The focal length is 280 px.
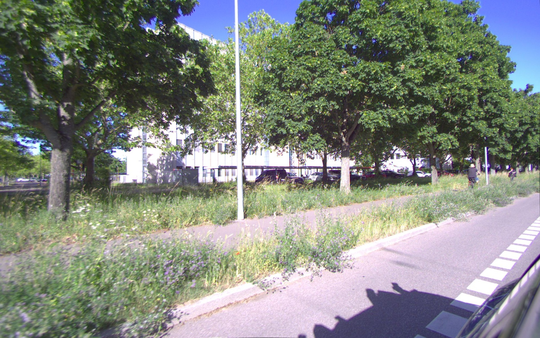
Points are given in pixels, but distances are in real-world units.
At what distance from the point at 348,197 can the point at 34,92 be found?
10.2 meters

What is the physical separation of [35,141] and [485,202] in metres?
38.0

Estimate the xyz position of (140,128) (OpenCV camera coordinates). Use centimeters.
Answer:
(-815, -230, 1802)

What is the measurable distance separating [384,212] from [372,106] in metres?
5.79

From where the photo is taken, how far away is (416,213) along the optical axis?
762cm

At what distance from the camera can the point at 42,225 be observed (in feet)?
20.4

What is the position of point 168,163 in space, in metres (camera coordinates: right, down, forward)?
(-16.62, -0.35, 47.26)

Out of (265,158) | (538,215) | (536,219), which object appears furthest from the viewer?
(265,158)

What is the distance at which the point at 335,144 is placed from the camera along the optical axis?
1926 centimetres

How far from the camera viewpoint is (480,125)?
18.0m

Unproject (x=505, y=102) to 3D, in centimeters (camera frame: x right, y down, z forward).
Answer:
(1516, -382, 1771)

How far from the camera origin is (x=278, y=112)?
11.8 m

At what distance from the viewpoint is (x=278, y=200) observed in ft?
32.9

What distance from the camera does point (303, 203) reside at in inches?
395

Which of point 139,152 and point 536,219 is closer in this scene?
point 536,219

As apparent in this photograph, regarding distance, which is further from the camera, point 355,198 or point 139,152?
point 139,152

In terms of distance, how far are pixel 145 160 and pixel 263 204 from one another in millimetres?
48705

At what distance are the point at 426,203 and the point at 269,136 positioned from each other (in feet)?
26.6

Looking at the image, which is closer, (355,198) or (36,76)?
(36,76)

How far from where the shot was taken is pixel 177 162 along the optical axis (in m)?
47.2

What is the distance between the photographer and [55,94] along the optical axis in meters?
7.49

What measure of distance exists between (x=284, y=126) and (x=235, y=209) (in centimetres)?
504

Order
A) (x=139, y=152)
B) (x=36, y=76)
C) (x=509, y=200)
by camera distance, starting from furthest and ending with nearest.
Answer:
1. (x=139, y=152)
2. (x=509, y=200)
3. (x=36, y=76)
